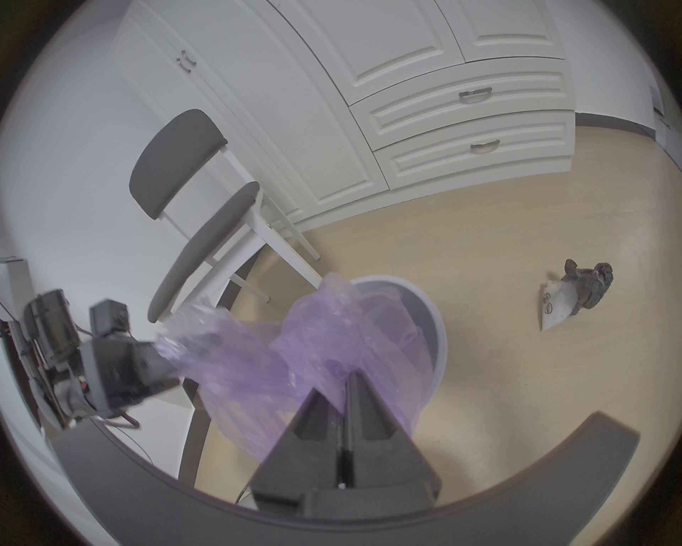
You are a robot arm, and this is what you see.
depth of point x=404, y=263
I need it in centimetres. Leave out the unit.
57.9

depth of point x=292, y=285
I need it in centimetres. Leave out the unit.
83.8

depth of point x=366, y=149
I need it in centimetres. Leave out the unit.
60.2

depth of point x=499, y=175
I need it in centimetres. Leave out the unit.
52.1

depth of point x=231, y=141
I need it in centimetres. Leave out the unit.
64.4

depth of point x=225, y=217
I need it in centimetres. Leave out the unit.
27.8

